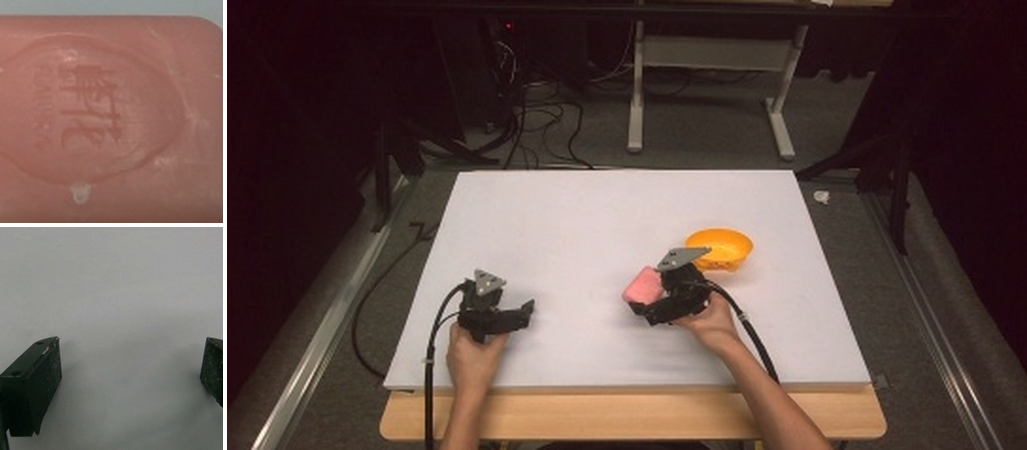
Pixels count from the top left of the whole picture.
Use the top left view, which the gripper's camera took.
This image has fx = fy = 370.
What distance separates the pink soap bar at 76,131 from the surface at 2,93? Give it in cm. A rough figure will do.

2 cm

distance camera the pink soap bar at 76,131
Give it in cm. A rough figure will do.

8 cm

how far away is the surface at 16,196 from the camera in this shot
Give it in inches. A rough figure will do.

3 in

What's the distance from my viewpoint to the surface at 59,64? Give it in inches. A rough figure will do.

3 in

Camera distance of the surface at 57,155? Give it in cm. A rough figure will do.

7 cm

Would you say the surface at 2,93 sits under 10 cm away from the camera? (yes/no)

yes

